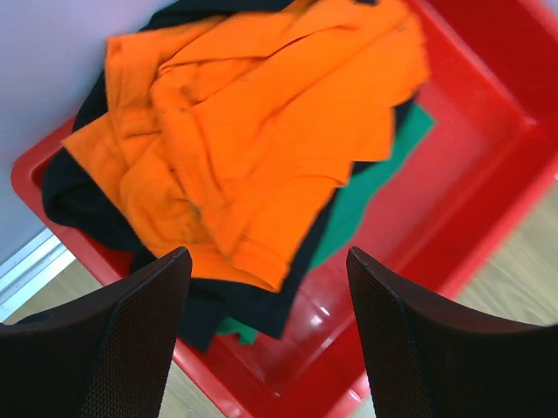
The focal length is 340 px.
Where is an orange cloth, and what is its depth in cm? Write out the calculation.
Location: (242, 115)
Edge pixels: (159, 30), (344, 182)
Size in pixels = √((344 − 159)² + (182 − 30)²) = 239 px
Actual size ≈ 16.8 cm
Distance = focal length × actual size / size in pixels = 340 × 16.8 / 239 = 23.9 cm
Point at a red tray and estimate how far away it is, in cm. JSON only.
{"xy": [486, 160], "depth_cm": 35.6}
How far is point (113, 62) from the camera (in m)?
0.208
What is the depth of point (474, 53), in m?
0.364
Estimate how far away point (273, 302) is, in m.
0.266
